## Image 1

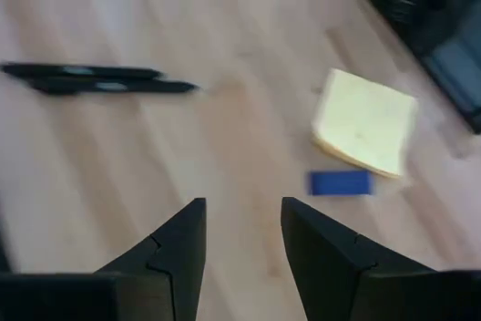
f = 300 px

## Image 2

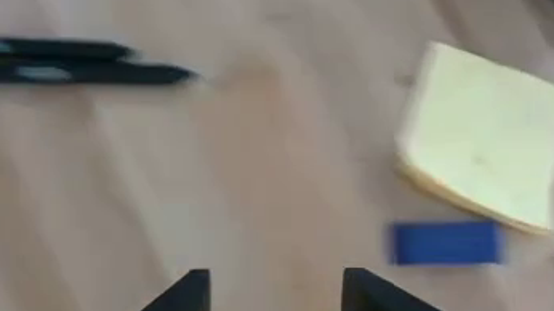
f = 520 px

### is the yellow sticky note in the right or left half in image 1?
right

